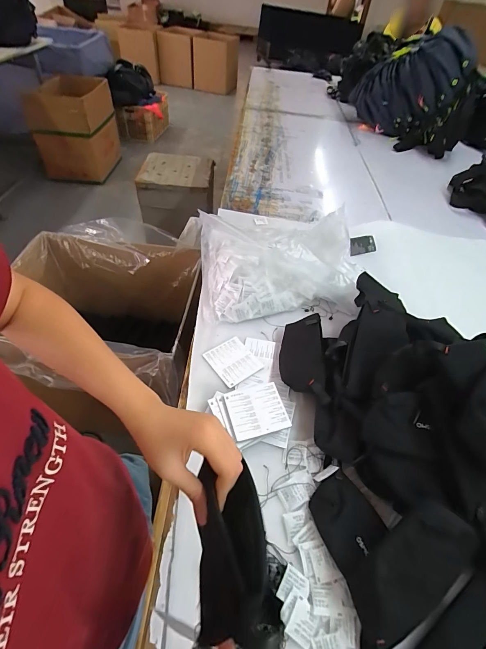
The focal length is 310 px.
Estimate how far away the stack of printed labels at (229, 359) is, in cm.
65.3
